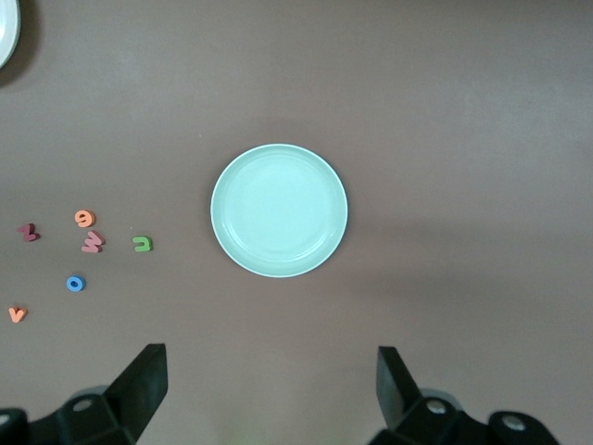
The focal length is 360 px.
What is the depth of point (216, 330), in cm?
59.3
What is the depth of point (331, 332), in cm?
59.5
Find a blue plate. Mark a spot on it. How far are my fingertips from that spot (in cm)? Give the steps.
Where the fingertips would meet: at (275, 354), depth: about 16.4 cm
Blue plate: at (279, 209), depth: about 54.1 cm
Ahead = object depth - fingertip depth = 54.1 - 16.4 = 37.7 cm
Right of the fingertips: about -1.8 cm
Down from the fingertips: about -8.2 cm
Straight-line distance = sqrt(ahead^2 + right^2 + down^2) = sqrt(37.7^2 + (-1.8)^2 + (-8.2)^2) = 38.6 cm
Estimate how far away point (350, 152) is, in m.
0.528
